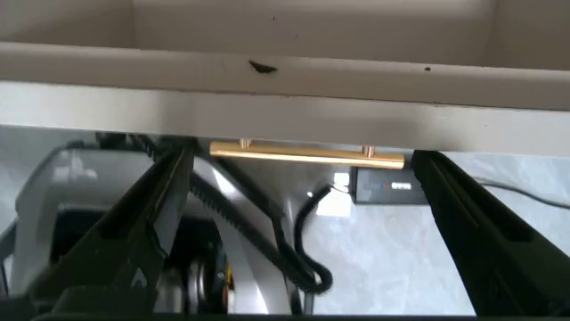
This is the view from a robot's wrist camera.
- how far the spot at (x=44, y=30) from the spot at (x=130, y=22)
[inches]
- Just about 4.0 in.
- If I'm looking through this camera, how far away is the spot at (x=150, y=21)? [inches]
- The camera is 10.5 in from the spot at (x=150, y=21).
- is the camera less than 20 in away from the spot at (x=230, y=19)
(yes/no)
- yes
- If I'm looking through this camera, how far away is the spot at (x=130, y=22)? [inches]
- About 10.5 in.
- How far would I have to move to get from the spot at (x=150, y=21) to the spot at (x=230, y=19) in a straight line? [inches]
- 3.0 in or so.
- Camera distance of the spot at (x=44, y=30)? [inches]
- I'd estimate 7.0 in.
